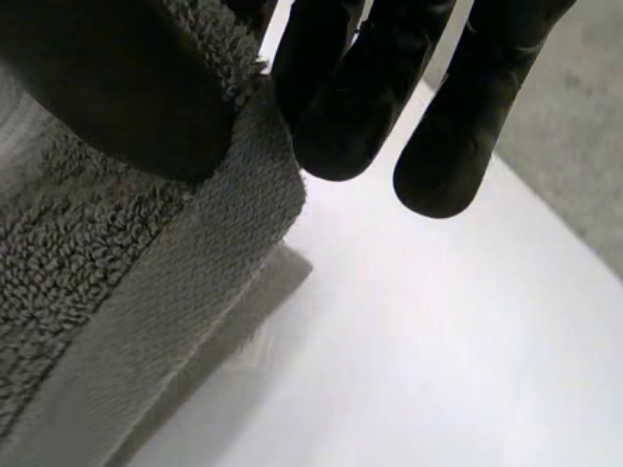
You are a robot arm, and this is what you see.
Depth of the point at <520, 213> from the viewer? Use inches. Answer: 23.4 inches.
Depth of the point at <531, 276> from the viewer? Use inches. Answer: 19.9 inches.
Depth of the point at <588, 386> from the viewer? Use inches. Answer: 17.9 inches.
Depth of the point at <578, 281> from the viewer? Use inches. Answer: 22.4 inches.
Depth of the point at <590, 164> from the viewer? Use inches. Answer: 24.1 inches.
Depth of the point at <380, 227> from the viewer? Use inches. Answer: 16.2 inches.
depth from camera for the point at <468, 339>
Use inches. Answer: 15.0 inches.
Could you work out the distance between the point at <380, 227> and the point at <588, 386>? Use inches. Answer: 8.4 inches.
